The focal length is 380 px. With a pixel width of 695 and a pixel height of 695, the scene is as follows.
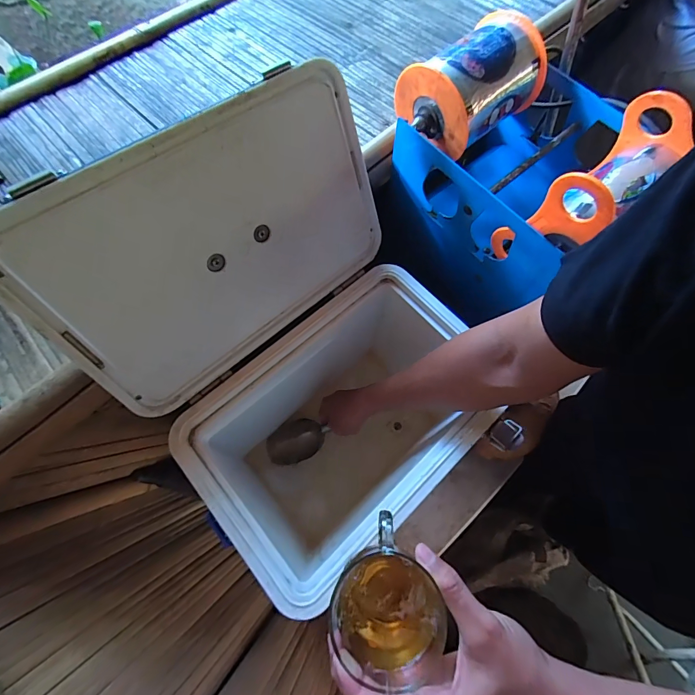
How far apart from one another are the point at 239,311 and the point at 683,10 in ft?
3.472

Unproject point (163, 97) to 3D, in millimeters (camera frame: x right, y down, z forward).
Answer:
(-282, -385, 548)

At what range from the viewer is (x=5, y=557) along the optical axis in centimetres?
43.8

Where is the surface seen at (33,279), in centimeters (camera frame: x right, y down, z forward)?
(-25.0, -5.7, 29.8)

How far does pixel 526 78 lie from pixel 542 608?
1153 mm

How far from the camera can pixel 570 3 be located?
23.78 inches

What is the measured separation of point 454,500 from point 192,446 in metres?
0.498

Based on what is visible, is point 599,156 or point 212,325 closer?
point 212,325

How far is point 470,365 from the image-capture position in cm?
38.6

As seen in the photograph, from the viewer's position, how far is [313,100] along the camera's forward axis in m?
0.367

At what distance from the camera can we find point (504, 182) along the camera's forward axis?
1.445 ft

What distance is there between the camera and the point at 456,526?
28.00 inches

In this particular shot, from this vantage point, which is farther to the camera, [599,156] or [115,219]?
[599,156]

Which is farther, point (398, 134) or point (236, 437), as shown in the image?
point (236, 437)

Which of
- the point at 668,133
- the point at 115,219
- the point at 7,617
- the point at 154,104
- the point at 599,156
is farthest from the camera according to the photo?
the point at 154,104

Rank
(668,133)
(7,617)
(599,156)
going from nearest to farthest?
(668,133) < (7,617) < (599,156)

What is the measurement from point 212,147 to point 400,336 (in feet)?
1.398

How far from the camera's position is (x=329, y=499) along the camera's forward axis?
0.660 metres

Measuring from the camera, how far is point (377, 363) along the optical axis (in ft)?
2.256

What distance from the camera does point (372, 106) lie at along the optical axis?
531 millimetres

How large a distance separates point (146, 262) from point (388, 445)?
526 mm

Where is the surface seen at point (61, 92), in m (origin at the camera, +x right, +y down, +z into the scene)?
(-0.450, -0.404, 0.562)

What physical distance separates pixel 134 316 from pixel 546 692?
436 millimetres
